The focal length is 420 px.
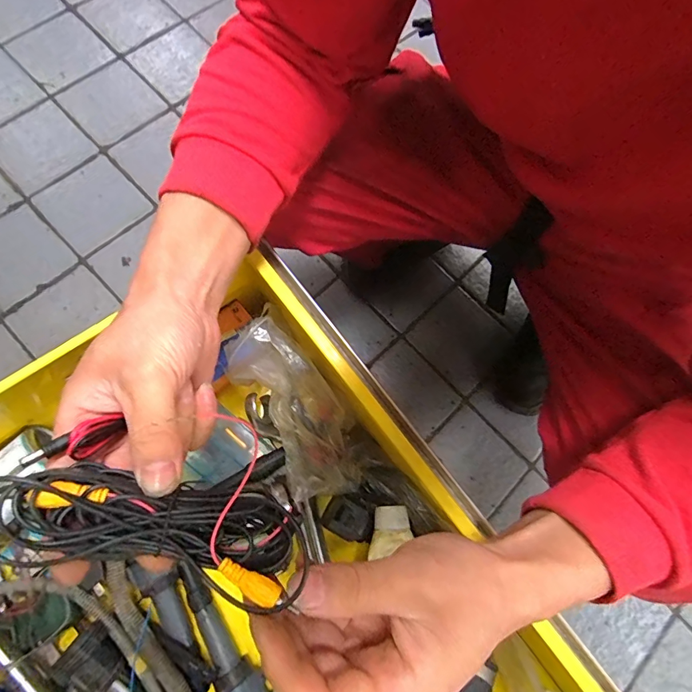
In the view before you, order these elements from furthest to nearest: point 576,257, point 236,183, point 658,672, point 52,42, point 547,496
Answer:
point 52,42 → point 658,672 → point 576,257 → point 236,183 → point 547,496

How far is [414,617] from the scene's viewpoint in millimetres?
203

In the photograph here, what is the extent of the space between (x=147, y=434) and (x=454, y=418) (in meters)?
0.59

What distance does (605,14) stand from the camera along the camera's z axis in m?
0.21

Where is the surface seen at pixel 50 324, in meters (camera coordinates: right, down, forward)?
(-0.488, -0.035, 0.698)

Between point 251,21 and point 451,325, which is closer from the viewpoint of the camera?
point 251,21

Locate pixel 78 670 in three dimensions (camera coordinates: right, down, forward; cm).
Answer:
(-22.6, 27.3, 35.6)

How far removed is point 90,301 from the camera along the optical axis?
28.19 inches

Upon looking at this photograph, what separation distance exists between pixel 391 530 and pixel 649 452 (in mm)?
233

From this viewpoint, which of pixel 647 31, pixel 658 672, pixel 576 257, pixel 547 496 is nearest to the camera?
pixel 647 31

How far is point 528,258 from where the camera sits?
48.6 cm

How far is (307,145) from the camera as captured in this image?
0.35 meters

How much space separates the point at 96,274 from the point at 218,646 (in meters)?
0.61

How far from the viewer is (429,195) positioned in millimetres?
450

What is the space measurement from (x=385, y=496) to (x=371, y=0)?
0.42m

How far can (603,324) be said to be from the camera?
0.44 metres

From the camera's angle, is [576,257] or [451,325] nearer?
[576,257]

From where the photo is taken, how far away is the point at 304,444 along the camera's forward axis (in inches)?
16.66

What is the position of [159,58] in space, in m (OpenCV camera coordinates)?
(-0.374, -0.578, 0.850)

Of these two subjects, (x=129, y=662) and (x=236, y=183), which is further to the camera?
(x=129, y=662)

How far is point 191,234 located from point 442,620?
27.4cm

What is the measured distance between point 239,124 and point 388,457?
1.100 ft

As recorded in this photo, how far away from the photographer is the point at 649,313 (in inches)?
16.61
